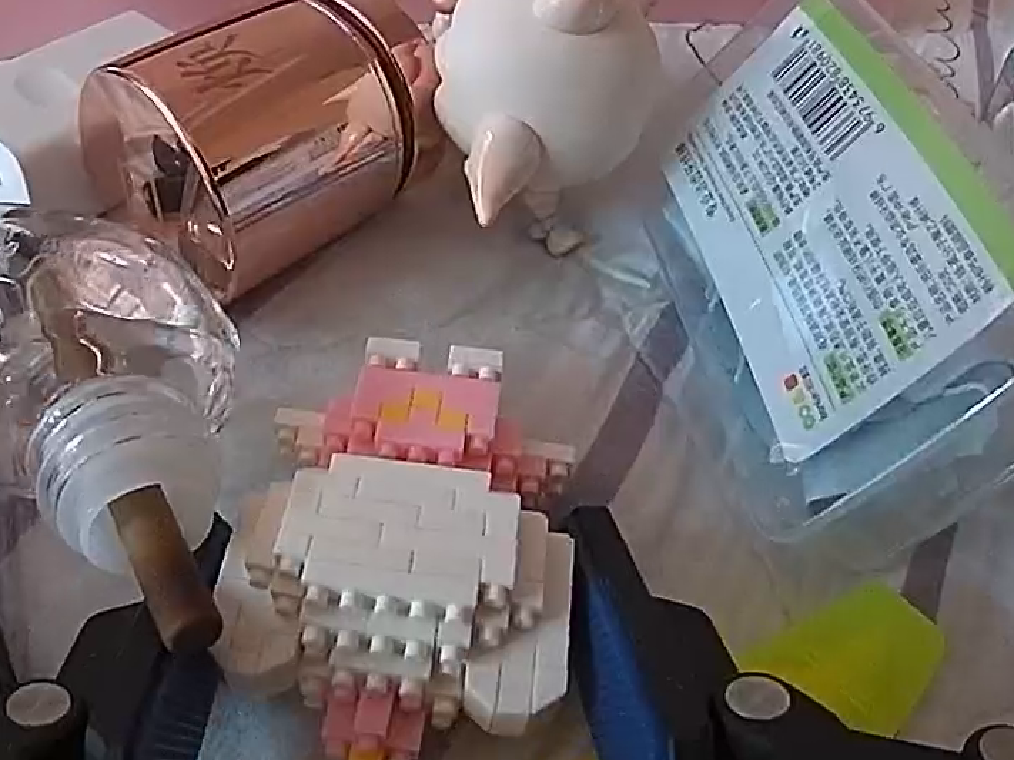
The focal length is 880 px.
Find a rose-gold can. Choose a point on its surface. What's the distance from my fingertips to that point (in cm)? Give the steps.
Where the fingertips would meet: at (386, 538), depth ≈ 13.1 cm
Rose-gold can: at (260, 131), depth ≈ 14.1 cm
Forward = object depth - fingertip depth = 14.1 - 13.1 = 1.0 cm
Right of the fingertips ≈ -2.1 cm
Down from the fingertips ≈ -6.4 cm
Straight-line distance = √(forward² + right² + down²) = √(1.0² + (-2.1)² + (-6.4)²) = 6.8 cm
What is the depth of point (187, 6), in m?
0.21
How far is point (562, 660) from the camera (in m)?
0.09
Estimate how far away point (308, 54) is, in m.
0.15
